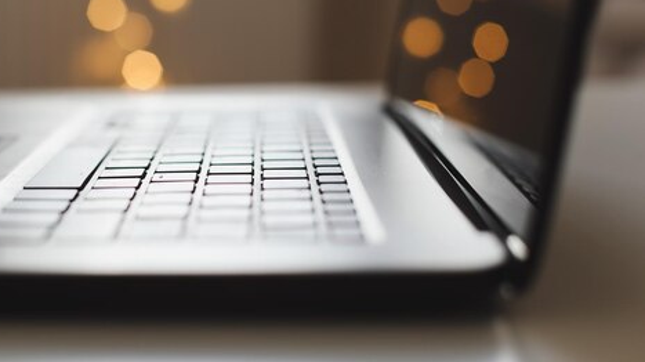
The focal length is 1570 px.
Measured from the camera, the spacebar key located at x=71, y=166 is 0.481 m away.
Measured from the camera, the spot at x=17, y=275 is 0.390 m away.
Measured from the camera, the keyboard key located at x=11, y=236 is 0.407 m away.
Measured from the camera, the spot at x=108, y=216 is 0.424 m away.
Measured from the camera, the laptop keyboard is 0.455 m away.
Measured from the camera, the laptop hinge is 0.466 m away.
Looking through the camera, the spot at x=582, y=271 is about 0.440 m away.
